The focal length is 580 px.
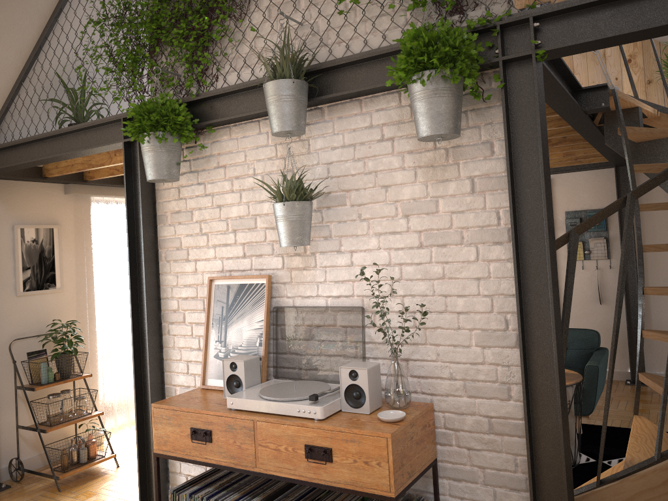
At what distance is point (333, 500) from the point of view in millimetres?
2533

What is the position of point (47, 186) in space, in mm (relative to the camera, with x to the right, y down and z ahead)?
(-2461, -336, 4973)

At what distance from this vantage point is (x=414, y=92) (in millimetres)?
2278

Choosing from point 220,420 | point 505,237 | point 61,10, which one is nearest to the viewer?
point 505,237

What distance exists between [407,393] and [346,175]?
1021 mm

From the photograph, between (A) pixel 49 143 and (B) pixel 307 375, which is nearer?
(B) pixel 307 375

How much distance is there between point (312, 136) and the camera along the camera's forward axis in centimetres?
284

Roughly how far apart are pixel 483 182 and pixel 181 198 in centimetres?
173

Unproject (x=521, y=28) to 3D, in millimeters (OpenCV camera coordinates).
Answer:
(741, -781, 2284)

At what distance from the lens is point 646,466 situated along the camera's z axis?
7.37 ft

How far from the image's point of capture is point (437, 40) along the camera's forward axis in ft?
7.39

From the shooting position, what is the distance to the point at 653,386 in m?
2.90

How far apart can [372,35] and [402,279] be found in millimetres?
1130

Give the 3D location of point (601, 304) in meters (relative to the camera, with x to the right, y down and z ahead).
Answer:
(3.00, 0.89, 6.50)

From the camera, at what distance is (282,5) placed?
2.93 metres

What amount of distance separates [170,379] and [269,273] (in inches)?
37.8

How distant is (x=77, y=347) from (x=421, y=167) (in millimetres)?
3904

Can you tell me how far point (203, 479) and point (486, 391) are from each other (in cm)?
147

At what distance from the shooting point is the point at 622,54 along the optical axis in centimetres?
418

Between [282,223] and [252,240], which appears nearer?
[282,223]

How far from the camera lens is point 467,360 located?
2.44 metres

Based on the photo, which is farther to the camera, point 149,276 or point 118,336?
point 118,336

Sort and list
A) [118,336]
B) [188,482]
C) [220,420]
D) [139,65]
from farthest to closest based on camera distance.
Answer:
[118,336]
[139,65]
[188,482]
[220,420]
